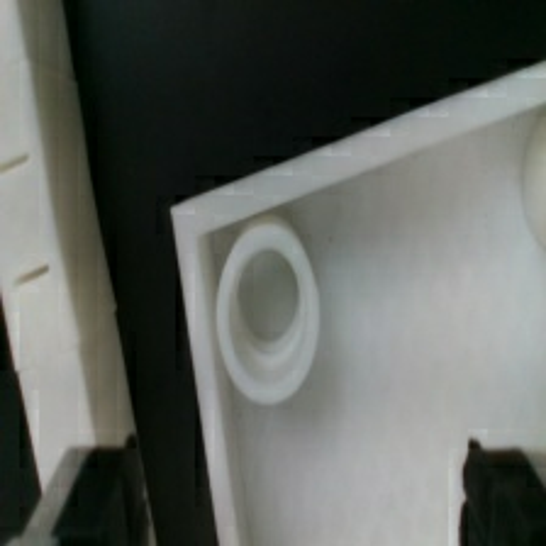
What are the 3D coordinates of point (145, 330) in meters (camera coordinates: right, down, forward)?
(-0.052, 0.014, 0.151)

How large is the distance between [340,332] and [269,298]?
28mm

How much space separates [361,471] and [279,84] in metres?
0.09

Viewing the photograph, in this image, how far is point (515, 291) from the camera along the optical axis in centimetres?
14.8

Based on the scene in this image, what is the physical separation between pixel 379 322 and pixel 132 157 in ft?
0.33

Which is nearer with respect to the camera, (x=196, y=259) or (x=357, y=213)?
(x=196, y=259)

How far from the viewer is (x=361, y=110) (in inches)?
5.66

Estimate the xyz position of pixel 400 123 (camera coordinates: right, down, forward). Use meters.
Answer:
(0.039, -0.026, 0.122)

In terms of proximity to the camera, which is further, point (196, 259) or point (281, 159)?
point (281, 159)

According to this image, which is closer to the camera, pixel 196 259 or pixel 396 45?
pixel 196 259

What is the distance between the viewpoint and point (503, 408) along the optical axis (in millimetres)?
152

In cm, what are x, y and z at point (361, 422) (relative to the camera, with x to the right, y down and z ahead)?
(3.3, 3.4, 15.2)

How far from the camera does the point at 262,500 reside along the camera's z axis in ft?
0.50

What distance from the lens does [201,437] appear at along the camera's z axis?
0.509 feet

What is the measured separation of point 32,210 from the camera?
118 millimetres

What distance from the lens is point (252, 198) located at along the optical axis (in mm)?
118

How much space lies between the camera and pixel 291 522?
6.08 inches

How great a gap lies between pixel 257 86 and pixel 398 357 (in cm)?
7.9

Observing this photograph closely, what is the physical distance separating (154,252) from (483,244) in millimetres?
126

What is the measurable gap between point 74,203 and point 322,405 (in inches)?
3.89

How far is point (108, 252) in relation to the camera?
0.484 ft
